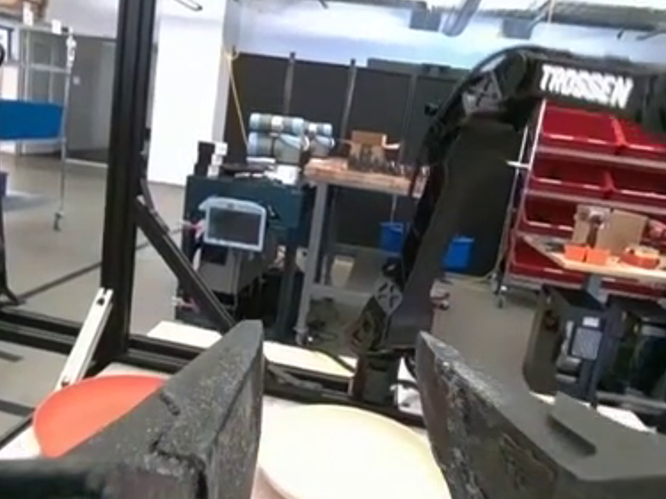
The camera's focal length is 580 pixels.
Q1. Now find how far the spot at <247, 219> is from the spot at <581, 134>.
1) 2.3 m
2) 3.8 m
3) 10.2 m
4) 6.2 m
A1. 1) 2.3 m

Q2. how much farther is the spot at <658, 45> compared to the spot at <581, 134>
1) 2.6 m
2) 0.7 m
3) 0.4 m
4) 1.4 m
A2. 2) 0.7 m

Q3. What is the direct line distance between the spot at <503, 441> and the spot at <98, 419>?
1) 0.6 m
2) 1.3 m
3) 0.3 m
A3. 1) 0.6 m

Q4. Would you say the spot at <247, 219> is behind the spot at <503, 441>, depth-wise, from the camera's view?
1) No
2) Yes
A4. 2) Yes

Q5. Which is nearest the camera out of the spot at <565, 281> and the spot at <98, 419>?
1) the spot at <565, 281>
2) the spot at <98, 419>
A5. 2) the spot at <98, 419>

